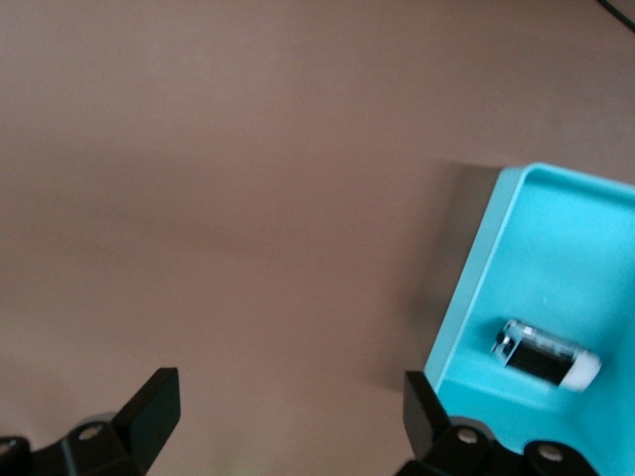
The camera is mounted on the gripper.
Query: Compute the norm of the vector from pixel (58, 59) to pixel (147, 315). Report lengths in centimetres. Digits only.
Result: 36.2
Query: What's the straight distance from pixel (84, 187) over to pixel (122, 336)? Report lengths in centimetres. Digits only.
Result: 23.1
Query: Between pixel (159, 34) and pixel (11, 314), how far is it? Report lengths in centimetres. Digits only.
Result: 49.3
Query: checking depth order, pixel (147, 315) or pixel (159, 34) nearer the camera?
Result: pixel (159, 34)
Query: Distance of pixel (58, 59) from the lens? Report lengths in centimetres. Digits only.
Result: 48.2
